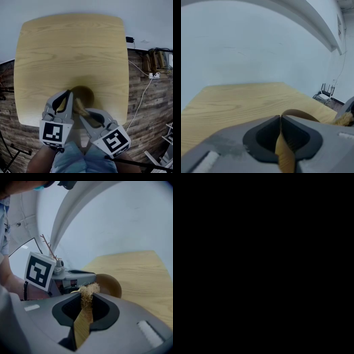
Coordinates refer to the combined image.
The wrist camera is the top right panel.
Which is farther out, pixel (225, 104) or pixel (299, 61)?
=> pixel (299, 61)
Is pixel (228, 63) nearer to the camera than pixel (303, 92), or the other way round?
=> pixel (228, 63)
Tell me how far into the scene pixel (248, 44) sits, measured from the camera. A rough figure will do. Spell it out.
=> thirty-six centimetres
